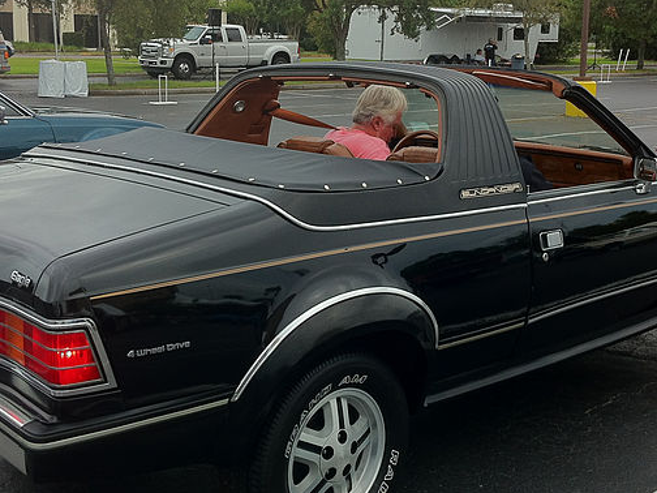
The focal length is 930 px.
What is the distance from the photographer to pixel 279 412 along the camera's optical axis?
2.91 meters

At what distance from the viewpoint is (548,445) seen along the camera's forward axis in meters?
4.15

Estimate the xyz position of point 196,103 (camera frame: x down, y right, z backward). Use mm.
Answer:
(-3716, -3445, -24084)

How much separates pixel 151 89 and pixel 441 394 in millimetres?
26145

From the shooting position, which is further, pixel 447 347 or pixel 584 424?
pixel 584 424

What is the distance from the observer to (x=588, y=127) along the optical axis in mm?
5379

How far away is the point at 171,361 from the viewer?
269 cm

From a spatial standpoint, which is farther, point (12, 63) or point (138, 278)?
point (12, 63)

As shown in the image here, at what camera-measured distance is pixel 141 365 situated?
265 centimetres

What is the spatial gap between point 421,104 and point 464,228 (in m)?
0.88

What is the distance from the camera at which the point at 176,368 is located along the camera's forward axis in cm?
271

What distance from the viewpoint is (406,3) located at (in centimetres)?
3669

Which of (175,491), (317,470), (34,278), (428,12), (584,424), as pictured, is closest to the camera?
(34,278)

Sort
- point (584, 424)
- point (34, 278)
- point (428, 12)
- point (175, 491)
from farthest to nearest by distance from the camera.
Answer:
point (428, 12)
point (584, 424)
point (175, 491)
point (34, 278)

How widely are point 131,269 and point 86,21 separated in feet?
221

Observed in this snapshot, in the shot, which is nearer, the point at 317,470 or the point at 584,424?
the point at 317,470

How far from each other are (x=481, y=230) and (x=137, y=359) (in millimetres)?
1493

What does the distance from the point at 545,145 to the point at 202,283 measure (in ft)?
10.2

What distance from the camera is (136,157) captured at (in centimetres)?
374

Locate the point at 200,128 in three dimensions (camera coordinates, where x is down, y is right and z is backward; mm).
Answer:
(-596, -649, -4679)

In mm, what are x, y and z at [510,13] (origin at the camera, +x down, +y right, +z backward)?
(-11628, 9088, -46148)

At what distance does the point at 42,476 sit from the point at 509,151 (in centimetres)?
218

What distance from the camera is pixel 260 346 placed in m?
2.84
